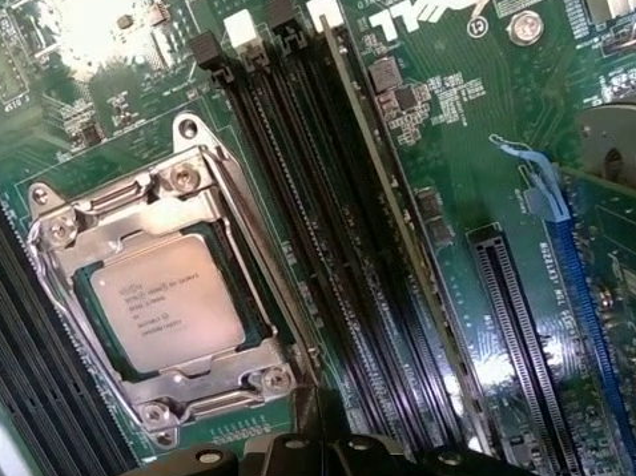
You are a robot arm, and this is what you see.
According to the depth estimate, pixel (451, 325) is 16 centimetres from the camera.
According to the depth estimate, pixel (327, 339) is 17 centimetres from the camera.
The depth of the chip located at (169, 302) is 16 centimetres.
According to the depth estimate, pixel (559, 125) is 14 centimetres from the camera.
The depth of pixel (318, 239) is 16 centimetres.
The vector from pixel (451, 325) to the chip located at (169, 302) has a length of 9 centimetres.
